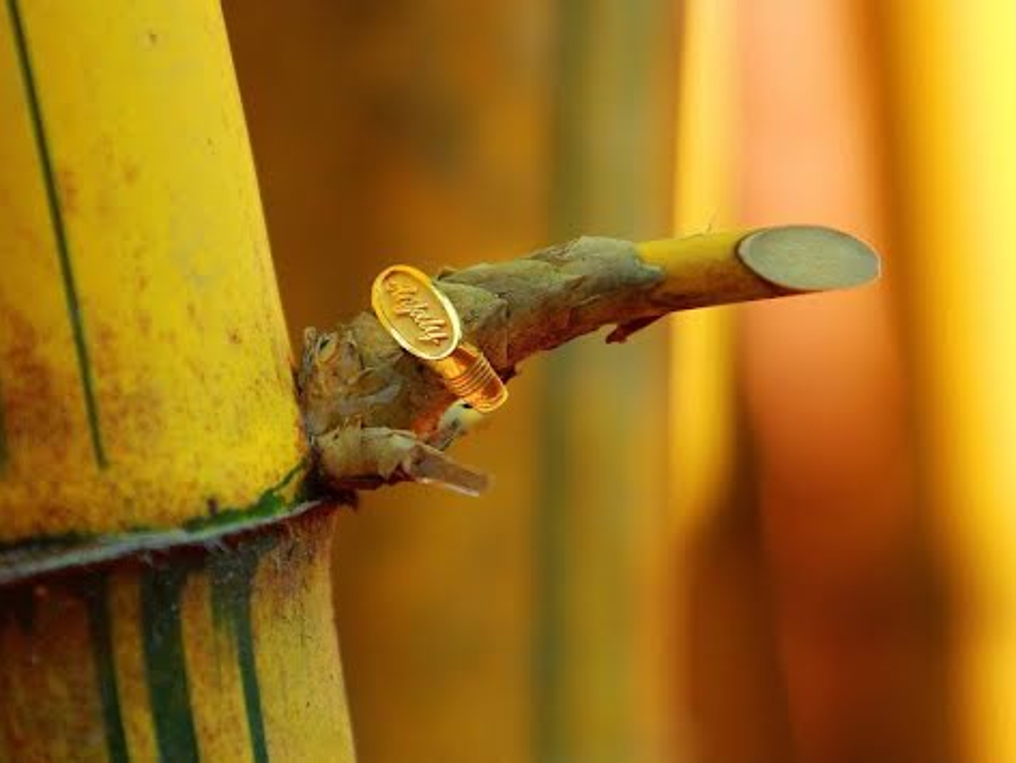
Q: In the actual world, the gold ring @ (434, 336) is how far from point (276, 594)? A rough figure will do.
A: About 4 cm
Q: depth of the gold ring @ (434, 336)
A rough figure will do.
A: About 34 cm
Q: What's the z-distance of point (166, 413) from the camera? A rough figure will do.
A: About 33 cm
Q: Point (276, 583) is how far from point (39, 375)? A rough figure will do.
A: About 4 cm
Q: Give me the range from the camera to point (39, 375). A rough figure will do.
A: About 32 cm
Q: Tell me how far into the scene point (276, 594) sits, measured from the camera. A rough figure will do.
A: About 34 cm
Q: At what distance from the camera does point (276, 583) appear? A rough figure will do.
A: About 34 cm
